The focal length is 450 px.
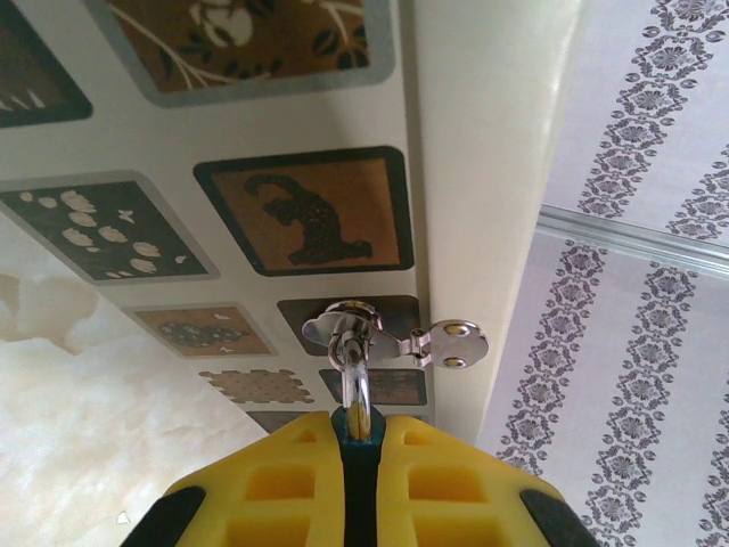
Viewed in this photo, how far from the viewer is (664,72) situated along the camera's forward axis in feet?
1.604

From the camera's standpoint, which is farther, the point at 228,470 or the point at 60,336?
the point at 60,336

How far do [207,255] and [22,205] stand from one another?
30 mm

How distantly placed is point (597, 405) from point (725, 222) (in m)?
0.326

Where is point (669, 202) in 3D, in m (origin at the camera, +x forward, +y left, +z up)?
(0.661, -0.466, 0.112)

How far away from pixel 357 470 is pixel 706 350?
2.643 ft

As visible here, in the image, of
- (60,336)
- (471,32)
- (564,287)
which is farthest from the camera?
(564,287)

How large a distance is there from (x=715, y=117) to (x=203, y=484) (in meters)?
0.663

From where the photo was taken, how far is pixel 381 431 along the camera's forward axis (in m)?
0.083

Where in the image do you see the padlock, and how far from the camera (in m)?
[357, 386], 0.080 m

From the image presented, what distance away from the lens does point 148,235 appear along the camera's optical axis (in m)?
0.074

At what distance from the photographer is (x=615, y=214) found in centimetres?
73.9

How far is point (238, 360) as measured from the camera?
0.379 ft

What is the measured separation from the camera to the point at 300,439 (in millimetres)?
80

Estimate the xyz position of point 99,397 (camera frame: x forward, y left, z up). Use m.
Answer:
(0.186, 0.108, -0.050)

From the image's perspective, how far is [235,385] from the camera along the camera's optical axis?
131 millimetres

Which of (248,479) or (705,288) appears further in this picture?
(705,288)

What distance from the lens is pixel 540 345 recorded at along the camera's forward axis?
73.6cm
